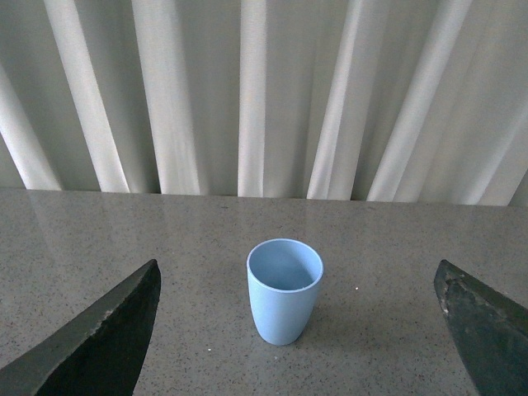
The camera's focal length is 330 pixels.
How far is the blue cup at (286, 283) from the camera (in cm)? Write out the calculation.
Physical size ~ 11.8 cm
Edge pixels: (283, 238), (290, 343)
Size in pixels = sqrt((290 - 283)**2 + (343 - 238)**2) = 105 px
Distance = focal length * physical size / size in pixels = 330 * 11.8 / 105 = 37.1 cm
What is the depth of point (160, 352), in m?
0.367
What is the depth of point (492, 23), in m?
0.480
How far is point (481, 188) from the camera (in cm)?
63.7
